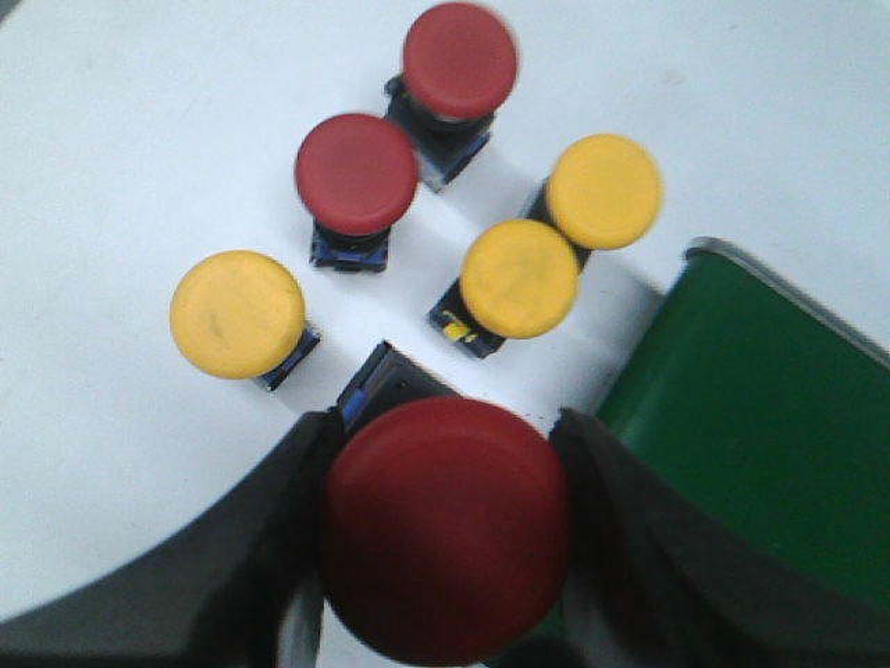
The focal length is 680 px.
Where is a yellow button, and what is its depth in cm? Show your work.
Location: (237, 306)
Endpoints: (170, 314), (303, 314)
Size in the image = 303 − 170 = 133 px
Actual size ≈ 3.8 cm
Depth = focal length × actual size / size in the image = 680 × 3.8 / 133 = 19.4 cm
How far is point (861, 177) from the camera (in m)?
0.324
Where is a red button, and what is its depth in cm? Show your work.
Location: (356, 163)
Endpoints: (295, 175), (417, 175)
Size in the image = 417 − 295 = 122 px
Actual size ≈ 3.7 cm
Depth = focal length × actual size / size in the image = 680 × 3.7 / 122 = 20.6 cm
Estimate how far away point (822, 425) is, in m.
0.227
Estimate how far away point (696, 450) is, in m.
0.220
